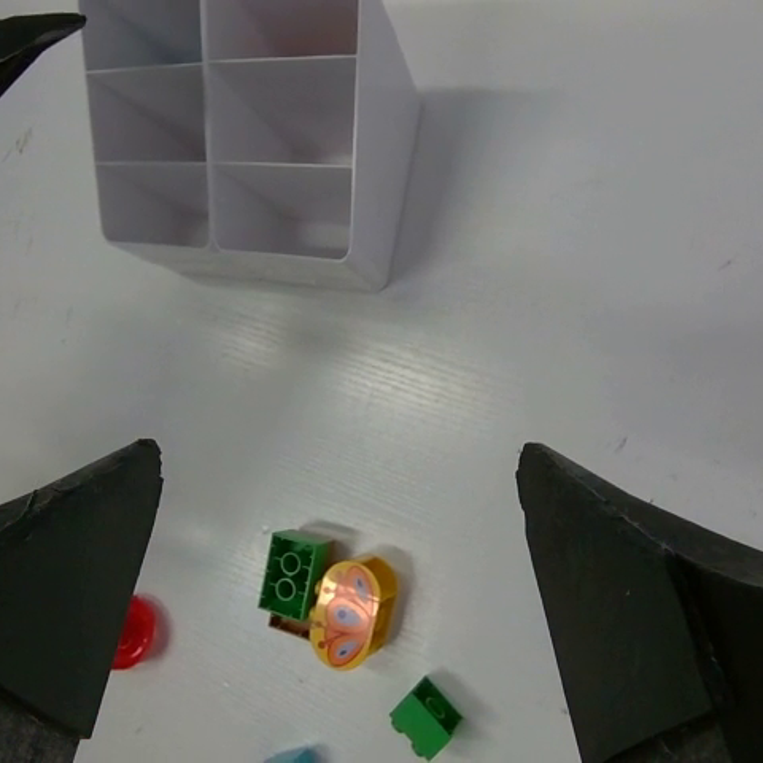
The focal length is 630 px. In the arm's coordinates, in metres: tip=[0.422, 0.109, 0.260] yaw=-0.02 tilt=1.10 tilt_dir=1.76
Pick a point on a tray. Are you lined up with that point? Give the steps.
Tray: pixel (387, 159)
Where the gripper would land if lowered vertically: (508, 477)
Gap right in the picture ≈ -0.056 m
Gap up in the picture ≈ 0.190 m
Picture right, in the arm's axes = (cos(yaw), sin(yaw)) = (cos(-0.02), sin(-0.02)) = (1.000, -0.020)
Picture up, in the arm's axes = (-sin(yaw), cos(yaw)) = (0.020, 1.000)
Move = gap right * picture right + gap up * picture up = -0.056 * (1.000, -0.020) + 0.190 * (0.020, 1.000) = (-0.052, 0.191) m
Target = tip + move = (0.422, 0.109) + (-0.052, 0.191) = (0.370, 0.300) m
Distance to move = sqrt((-0.052)^2 + 0.191^2) = 0.198 m
Lined up (within 0.02 m)? 0.198 >= 0.02, so no
